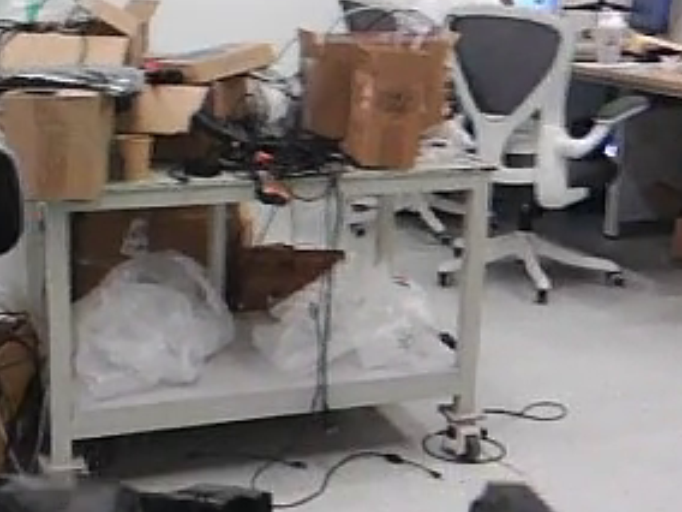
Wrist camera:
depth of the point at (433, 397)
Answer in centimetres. ~280.6 cm
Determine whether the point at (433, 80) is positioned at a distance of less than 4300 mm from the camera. Yes
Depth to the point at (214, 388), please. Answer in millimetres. ~2687 mm
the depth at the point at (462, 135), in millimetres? ~2792 mm
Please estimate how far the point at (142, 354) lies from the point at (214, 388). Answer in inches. ~7.2 in
